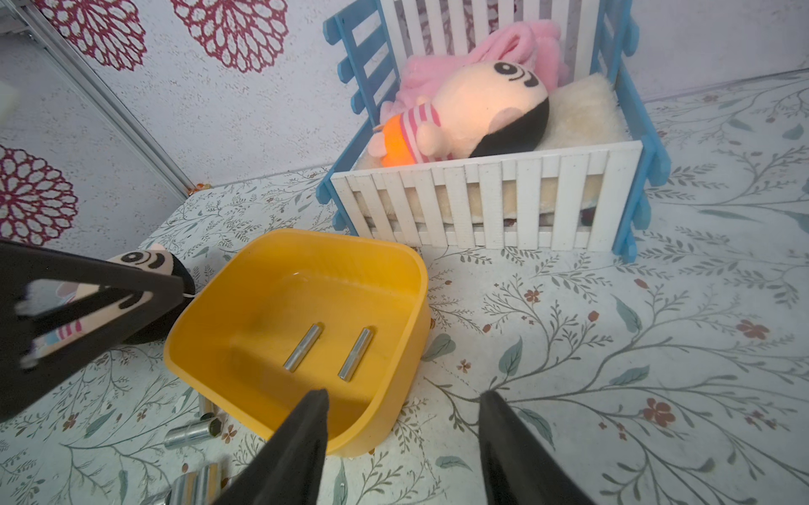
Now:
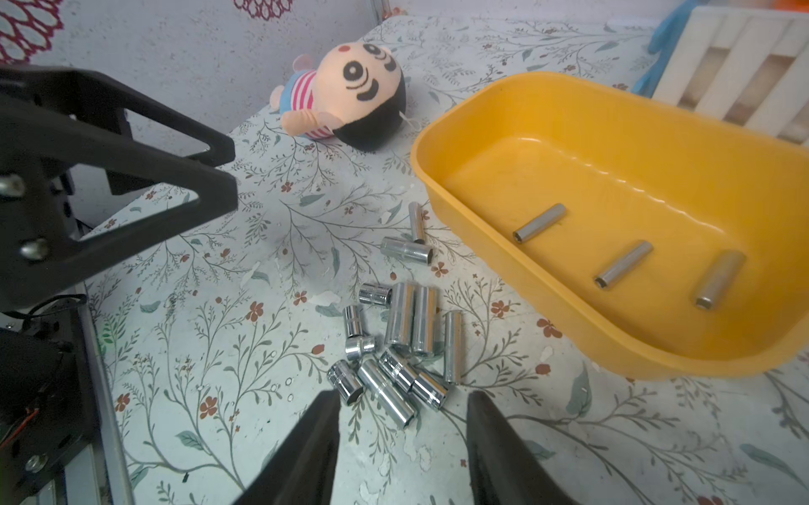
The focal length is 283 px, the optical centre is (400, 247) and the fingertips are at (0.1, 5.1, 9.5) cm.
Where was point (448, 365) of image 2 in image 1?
out of view
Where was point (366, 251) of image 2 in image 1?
[158, 453]
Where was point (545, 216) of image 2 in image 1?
[305, 339]
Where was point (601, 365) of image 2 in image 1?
[350, 454]
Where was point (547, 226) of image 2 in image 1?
[311, 345]
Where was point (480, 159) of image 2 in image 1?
[261, 306]
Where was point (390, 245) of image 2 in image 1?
[173, 439]
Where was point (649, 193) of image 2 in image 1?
[371, 286]
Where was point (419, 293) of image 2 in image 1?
[200, 477]
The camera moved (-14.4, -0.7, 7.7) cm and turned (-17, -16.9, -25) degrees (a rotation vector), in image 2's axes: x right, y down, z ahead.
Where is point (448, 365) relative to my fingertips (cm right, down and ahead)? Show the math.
In image 1: out of view, so can't triangulate
Depth by eye ≈ 20.0 cm
Right of the camera ≈ 3.4 cm
Down from the camera ≈ 7.8 cm
Offset = (right, down, depth) − fingertips = (3.4, 7.8, 20.0) − (0.1, 5.1, 9.5) = (3.3, 2.7, 10.5) cm
Would closing now pinch that exact spot? no
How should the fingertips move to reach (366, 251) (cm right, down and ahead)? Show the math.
In image 1: (158, 453)
Lens distortion: small
Corrected for the turn = (158, 453) rotated by (17, 16.9, 25) degrees = (260, 252)
Disparity in x = 260 − 366 = -106 px
Pixels from centre = 260 − 400 = -140 px
Depth = (focal length × move right − pixels from centre × move ahead) / disparity = (283 × (-14.4) − (-140) × 7.7) / (-106) = (-4075.2 − (-1078)) / (-106) = -2997.2 / (-106) = 28.3 cm
Right of the camera = (x − centre x) × depth / focal length = (366 − 400) × 28.3 / 283 = -3.4 cm
Down from the camera = (y − centre y) × depth / focal length = (251 − 247) × 28.3 / 283 = 0.4 cm
Offset = (right, down, depth) − fingertips = (-3.4, 0.4, 28.3) − (0.1, 5.1, 9.5) = (-3.5, -4.7, 18.8) cm
Would closing now pinch that exact spot? no
